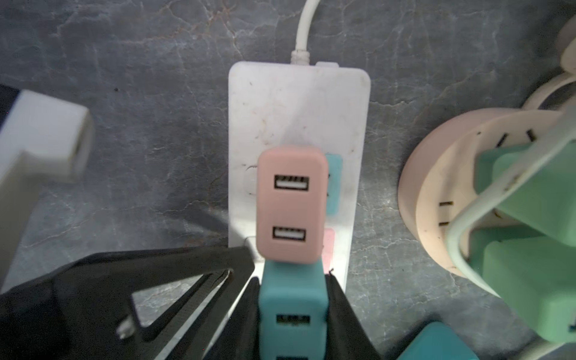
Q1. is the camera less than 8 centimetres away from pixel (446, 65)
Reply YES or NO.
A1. NO

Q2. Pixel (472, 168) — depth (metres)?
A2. 0.114 metres.

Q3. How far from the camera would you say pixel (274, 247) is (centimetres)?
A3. 7.8 centimetres or so.

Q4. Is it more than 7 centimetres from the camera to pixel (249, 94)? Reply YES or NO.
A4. YES

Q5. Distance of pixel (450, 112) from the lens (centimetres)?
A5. Roughly 14.2 centimetres.

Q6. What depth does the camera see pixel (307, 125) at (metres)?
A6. I'd say 0.113 metres.

